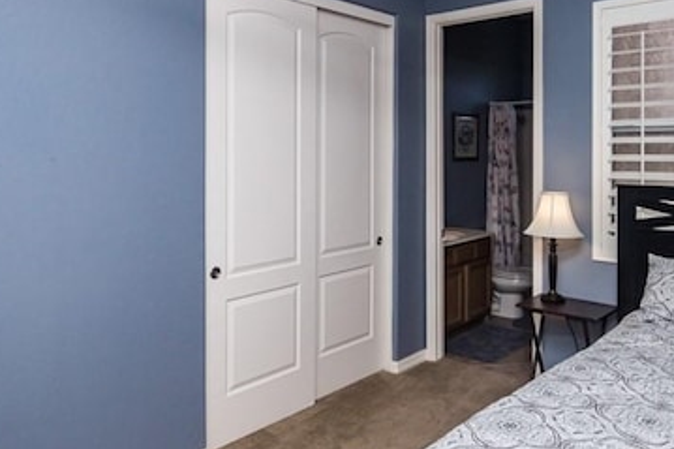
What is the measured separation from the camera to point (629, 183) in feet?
9.56

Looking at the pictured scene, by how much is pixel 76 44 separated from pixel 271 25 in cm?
99

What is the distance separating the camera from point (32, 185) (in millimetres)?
2093

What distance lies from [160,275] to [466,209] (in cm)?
327

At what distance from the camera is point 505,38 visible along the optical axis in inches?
208

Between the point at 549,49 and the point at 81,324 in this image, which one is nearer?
the point at 81,324

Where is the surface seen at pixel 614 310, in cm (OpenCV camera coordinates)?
(147, 45, 296)

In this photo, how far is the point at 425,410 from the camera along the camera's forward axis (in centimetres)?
319

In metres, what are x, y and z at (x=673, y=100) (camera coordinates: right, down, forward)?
(1.72, -0.63, 2.72)

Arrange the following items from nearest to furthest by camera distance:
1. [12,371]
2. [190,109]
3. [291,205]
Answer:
1. [12,371]
2. [190,109]
3. [291,205]

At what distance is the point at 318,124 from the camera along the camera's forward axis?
3.15m

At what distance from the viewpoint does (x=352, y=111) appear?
11.0 feet

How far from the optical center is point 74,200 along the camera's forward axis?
2208 millimetres

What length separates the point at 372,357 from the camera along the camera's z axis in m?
3.71

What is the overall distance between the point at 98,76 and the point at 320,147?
128 cm

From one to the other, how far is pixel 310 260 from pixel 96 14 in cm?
163

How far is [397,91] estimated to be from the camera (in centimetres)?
356

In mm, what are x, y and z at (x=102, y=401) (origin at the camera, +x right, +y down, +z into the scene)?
(-901, 671, 2369)

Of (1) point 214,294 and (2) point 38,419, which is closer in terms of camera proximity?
(2) point 38,419

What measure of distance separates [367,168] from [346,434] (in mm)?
1489

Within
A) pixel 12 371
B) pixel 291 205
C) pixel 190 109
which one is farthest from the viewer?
pixel 291 205

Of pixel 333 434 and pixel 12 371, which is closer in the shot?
pixel 12 371

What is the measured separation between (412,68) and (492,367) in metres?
2.02
